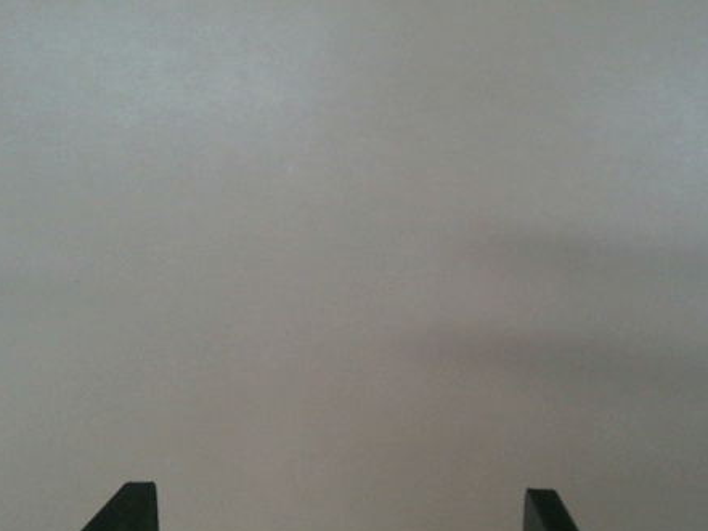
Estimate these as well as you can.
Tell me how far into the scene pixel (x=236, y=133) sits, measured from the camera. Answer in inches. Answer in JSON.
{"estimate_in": 21.8}
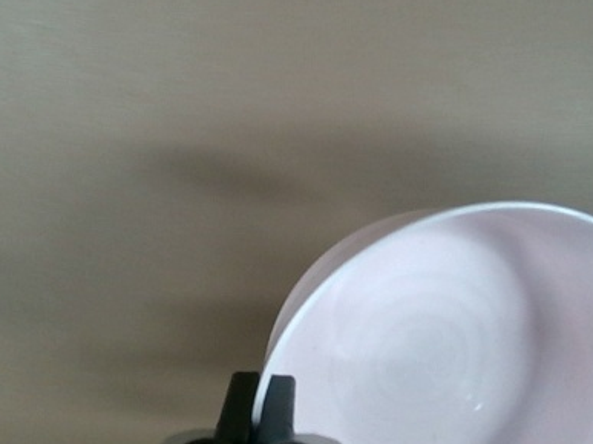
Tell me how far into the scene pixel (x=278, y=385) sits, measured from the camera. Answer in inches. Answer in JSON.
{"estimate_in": 6.1}
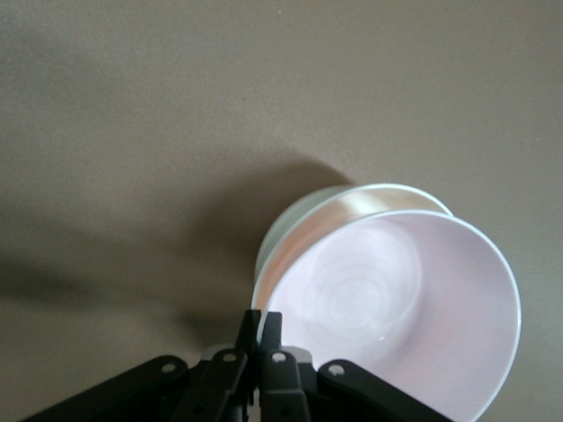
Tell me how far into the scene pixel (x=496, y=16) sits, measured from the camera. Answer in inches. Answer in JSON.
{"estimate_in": 8.3}
